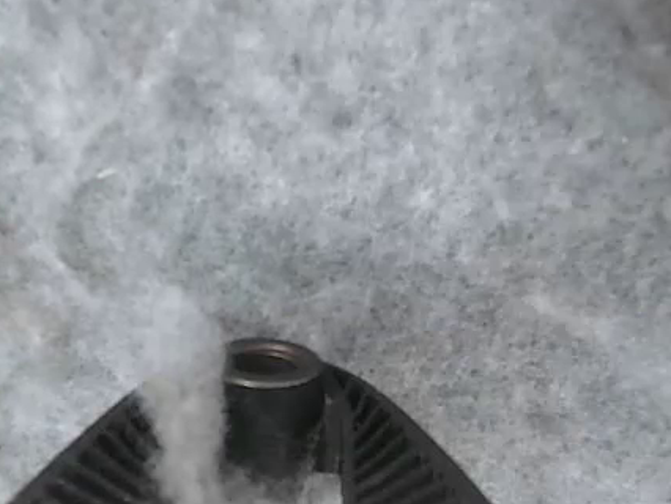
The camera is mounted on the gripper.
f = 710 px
1. Checking: how far is the surface at (159, 455) from my camera right now? Tell me briefly.
The surface at (159, 455) appears at a camera distance of 101 millimeters.
2. What's the camera's distance to the surface at (303, 448)? Tell me briefly.
The camera is separated from the surface at (303, 448) by 112 millimeters.
3. The surface at (125, 372) is how far from the camera? Tell me briefly.
The depth of the surface at (125, 372) is 121 millimeters.
